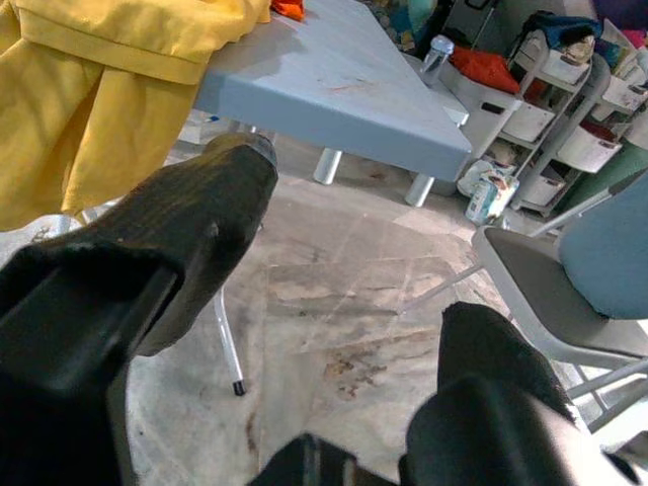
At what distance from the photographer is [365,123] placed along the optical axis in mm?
367

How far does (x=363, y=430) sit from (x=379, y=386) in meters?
0.11

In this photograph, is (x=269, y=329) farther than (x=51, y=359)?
Yes

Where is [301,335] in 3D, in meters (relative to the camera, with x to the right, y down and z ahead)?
(-0.056, 0.268, 1.101)

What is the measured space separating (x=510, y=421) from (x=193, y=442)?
1.04m

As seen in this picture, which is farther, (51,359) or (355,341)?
(355,341)

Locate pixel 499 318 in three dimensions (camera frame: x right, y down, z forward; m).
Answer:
(0.045, 0.020, 0.101)

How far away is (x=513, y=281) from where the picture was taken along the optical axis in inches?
32.98

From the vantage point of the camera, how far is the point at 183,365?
1.16m

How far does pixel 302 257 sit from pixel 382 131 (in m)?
1.00

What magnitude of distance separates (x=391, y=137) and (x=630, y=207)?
736mm

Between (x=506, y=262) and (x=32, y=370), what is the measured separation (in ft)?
3.04

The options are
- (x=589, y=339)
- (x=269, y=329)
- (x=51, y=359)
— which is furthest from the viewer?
(x=269, y=329)

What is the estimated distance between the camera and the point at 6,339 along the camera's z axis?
0.157 ft

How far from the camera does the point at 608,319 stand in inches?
33.57

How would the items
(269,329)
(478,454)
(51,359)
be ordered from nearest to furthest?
(51,359)
(478,454)
(269,329)

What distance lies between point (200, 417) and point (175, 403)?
4.07 inches

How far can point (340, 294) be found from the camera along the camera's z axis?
1171 mm

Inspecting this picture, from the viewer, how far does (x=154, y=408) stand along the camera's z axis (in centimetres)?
107.1

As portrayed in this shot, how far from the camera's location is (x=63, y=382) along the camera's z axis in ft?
0.16

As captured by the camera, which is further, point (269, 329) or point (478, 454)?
point (269, 329)

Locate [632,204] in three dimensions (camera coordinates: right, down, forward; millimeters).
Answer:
(648, -69, 832)

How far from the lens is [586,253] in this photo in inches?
34.42
